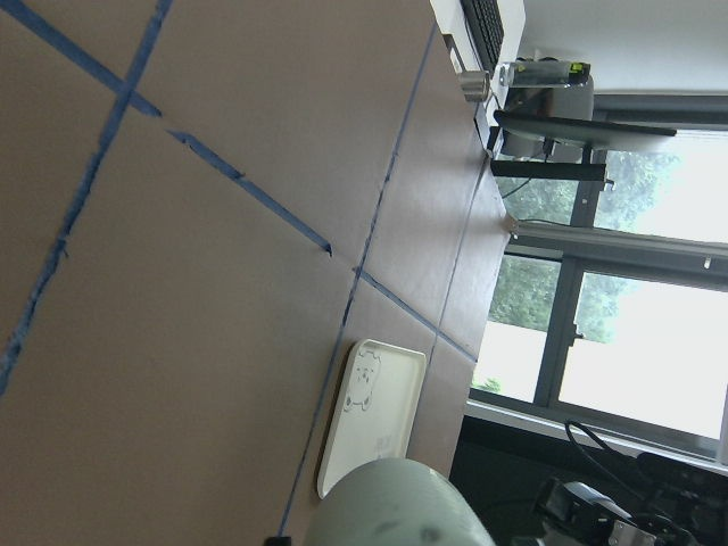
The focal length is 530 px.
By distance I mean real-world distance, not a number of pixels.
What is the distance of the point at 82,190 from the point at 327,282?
0.328 metres

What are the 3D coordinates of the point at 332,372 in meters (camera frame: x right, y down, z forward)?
(-0.041, 0.123, 0.674)

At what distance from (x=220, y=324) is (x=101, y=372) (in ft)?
0.386

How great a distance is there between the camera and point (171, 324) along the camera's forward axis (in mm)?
416

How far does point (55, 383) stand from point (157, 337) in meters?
0.083

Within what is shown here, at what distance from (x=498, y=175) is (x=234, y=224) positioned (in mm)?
983

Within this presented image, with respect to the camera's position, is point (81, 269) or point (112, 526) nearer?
point (81, 269)

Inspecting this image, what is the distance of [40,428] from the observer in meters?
0.332

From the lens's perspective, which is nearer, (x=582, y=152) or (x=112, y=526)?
(x=112, y=526)

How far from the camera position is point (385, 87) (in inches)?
26.56

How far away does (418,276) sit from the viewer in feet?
2.932

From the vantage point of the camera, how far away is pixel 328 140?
0.578 meters

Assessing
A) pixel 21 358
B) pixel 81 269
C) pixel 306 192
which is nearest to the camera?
pixel 21 358

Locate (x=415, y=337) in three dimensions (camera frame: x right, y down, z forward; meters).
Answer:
(0.091, 0.109, 0.938)

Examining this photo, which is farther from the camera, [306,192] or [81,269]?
[306,192]

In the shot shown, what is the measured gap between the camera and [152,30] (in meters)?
0.358

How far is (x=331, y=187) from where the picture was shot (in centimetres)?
59.8

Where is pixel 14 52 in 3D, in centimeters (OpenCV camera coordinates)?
(-18.9, -12.0, 28.3)

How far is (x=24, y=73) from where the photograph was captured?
290 millimetres

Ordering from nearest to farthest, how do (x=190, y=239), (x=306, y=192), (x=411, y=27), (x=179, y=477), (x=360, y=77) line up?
(x=190, y=239) → (x=179, y=477) → (x=306, y=192) → (x=360, y=77) → (x=411, y=27)

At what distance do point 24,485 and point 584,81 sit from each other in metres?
1.546

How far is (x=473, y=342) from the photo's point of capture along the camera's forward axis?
1.337m

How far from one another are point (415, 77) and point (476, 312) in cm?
69.5
